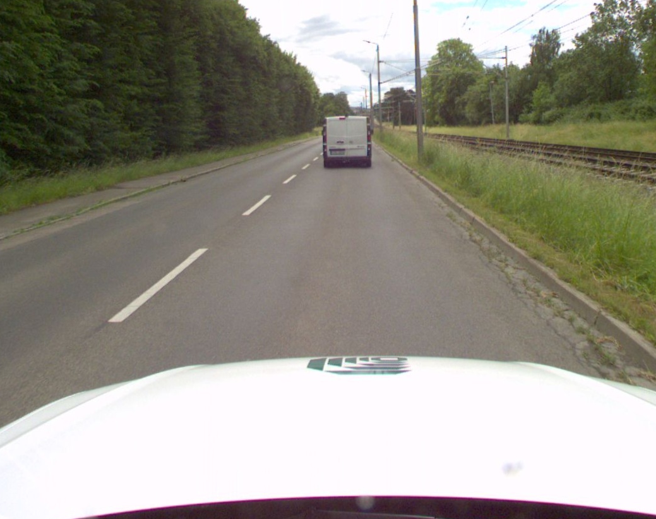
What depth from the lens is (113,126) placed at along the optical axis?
24093mm

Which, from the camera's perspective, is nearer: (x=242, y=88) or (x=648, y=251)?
(x=648, y=251)

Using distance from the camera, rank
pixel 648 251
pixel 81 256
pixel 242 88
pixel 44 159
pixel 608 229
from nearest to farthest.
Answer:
pixel 648 251
pixel 608 229
pixel 81 256
pixel 44 159
pixel 242 88

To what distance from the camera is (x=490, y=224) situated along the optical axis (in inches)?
342

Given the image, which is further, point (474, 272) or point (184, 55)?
point (184, 55)

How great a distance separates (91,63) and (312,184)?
11.3 m

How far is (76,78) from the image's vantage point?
68.6ft

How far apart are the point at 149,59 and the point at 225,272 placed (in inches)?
949

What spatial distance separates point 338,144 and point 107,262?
1548 centimetres

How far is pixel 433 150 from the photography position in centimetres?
2070

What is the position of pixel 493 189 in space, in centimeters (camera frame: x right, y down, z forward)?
(298, -125, 1090)

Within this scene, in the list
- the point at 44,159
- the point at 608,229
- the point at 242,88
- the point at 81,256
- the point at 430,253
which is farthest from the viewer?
the point at 242,88

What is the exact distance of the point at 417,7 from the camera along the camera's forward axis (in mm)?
21415

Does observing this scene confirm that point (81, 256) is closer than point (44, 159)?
Yes

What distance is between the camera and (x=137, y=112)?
27.0m

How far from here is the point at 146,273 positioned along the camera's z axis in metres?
6.69

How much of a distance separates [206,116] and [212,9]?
7249 millimetres

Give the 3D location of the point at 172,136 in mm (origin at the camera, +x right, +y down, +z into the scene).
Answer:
(-7832, -6133, 30727)

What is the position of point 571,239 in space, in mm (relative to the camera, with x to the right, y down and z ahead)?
(2864, -239, 7210)

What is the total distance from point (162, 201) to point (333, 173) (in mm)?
6614

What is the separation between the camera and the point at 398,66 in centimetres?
5312

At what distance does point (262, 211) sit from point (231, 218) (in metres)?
0.78

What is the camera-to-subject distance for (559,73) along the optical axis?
66.0 meters
